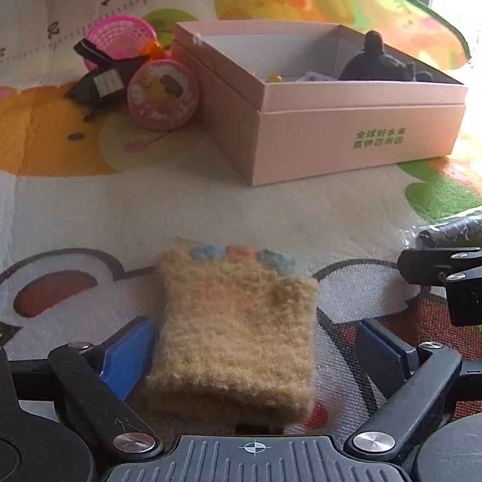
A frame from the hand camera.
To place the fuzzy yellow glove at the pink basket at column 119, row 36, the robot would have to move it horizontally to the left in the image.
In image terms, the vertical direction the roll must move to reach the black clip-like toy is up.
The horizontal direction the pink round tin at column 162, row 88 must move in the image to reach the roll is right.
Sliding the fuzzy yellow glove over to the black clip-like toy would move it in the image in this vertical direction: up.
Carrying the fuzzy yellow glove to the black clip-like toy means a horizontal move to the left in the frame.
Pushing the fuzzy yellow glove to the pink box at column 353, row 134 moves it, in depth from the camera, farther
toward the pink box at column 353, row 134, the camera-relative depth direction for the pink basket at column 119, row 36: closer
